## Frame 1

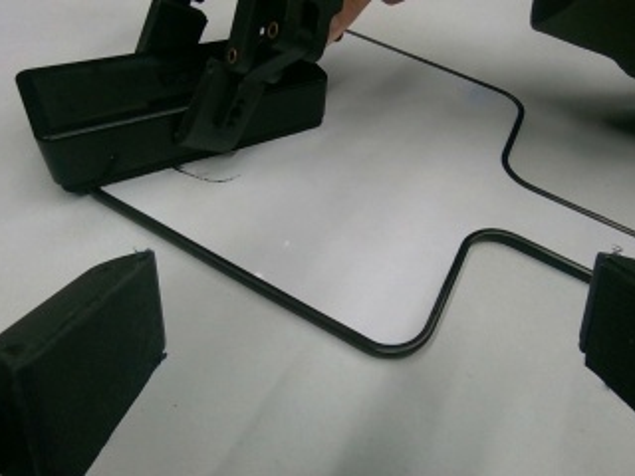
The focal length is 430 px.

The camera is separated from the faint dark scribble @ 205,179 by 196 millimeters.
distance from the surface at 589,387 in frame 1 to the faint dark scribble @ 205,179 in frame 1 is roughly 176 millimeters
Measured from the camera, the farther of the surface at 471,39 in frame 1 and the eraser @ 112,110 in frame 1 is the surface at 471,39 in frame 1.
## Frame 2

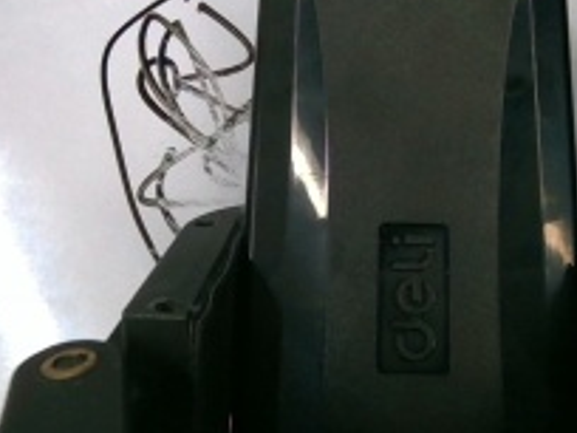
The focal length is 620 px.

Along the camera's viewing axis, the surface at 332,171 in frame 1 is 208 millimeters out.
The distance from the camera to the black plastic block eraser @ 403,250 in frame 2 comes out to 76 millimeters.
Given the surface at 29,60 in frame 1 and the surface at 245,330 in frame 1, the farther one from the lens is the surface at 29,60 in frame 1.
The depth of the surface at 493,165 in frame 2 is 77 millimeters.
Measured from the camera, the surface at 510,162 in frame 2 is 77 millimeters away.
